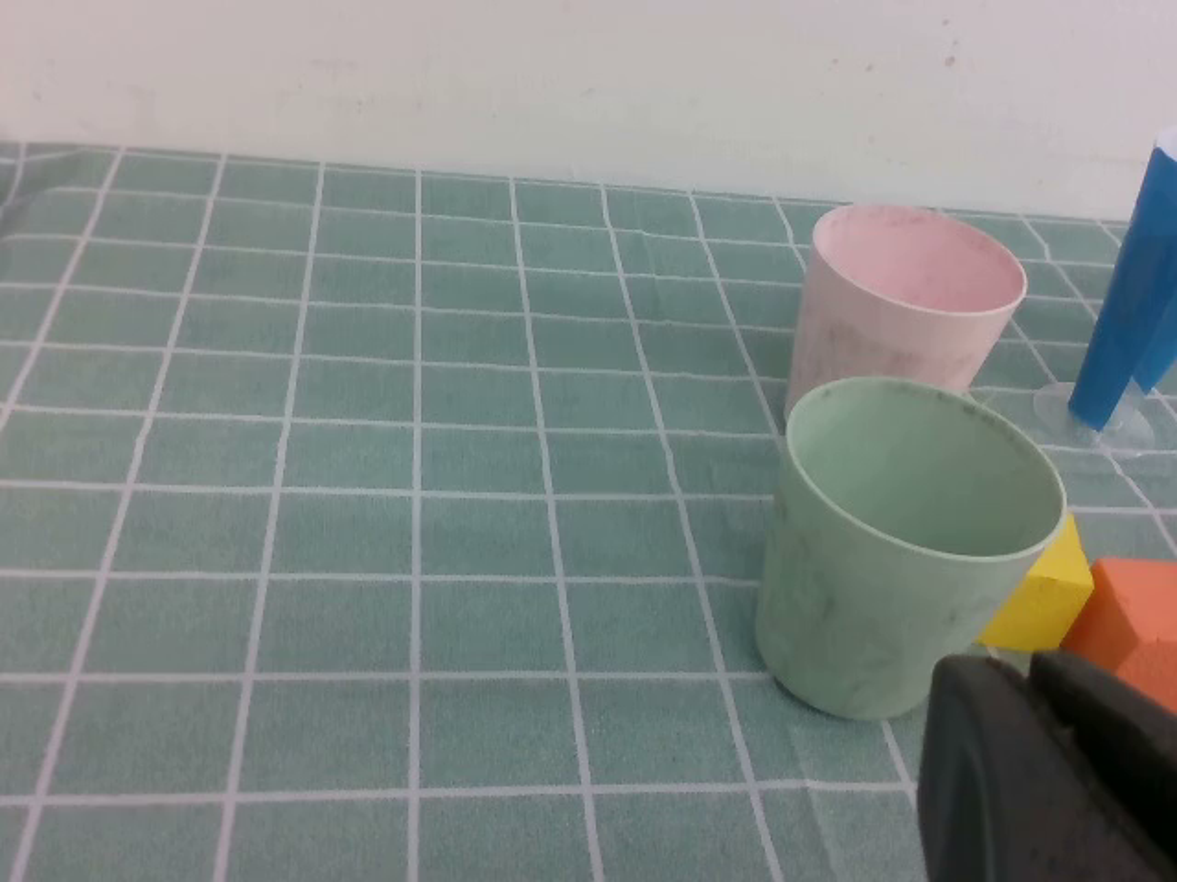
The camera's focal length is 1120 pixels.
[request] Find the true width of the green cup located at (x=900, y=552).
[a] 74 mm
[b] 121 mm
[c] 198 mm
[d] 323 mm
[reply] [a]
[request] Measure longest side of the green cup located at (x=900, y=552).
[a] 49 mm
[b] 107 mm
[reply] [b]
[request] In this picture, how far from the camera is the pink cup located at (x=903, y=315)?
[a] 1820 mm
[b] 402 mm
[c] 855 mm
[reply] [b]
